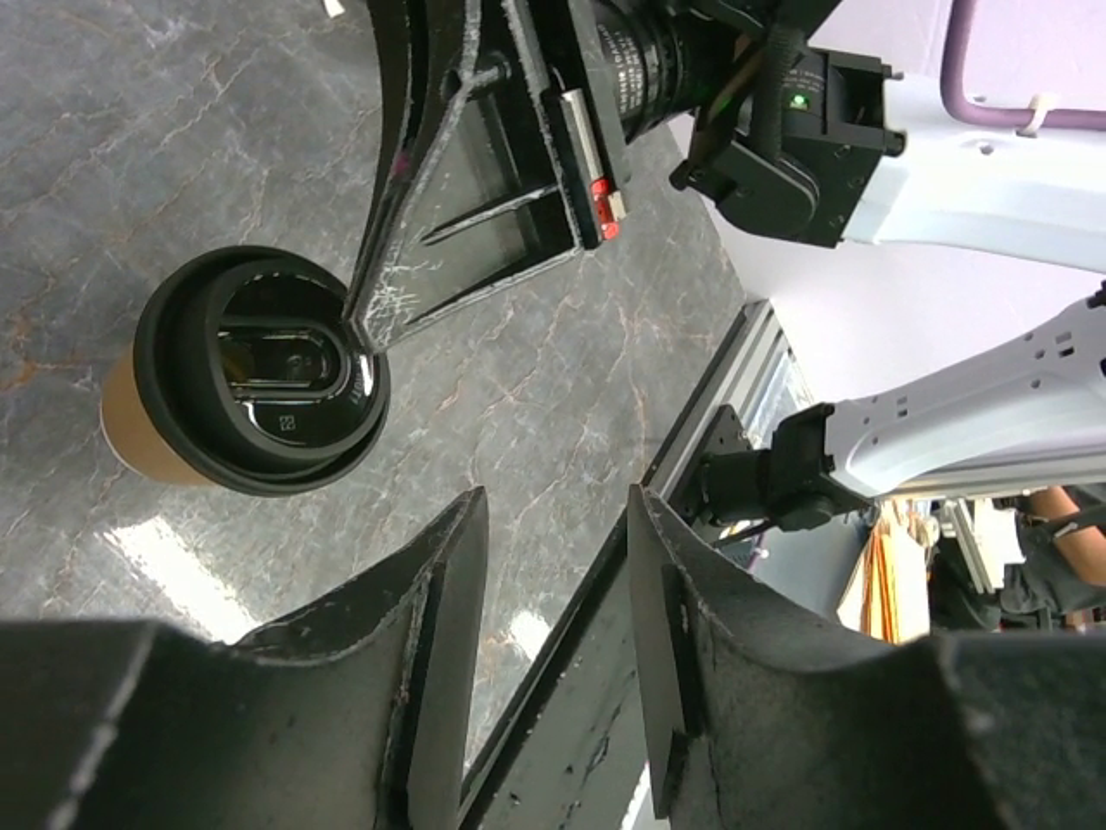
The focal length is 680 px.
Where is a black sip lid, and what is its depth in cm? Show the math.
Pixel: (263, 389)
Opposite edges: (195, 260), (321, 484)
Span in pixels = sqrt((321 - 195)^2 + (484 - 260)^2) = 257 px
Physical span: about 8.5 cm
Depth = focal length * physical span / span in pixels = 680 * 8.5 / 257 = 22.5 cm
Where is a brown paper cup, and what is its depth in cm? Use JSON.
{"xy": [132, 436], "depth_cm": 25.0}
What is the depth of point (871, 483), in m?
0.498
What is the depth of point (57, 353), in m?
0.271
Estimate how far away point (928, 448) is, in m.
0.458
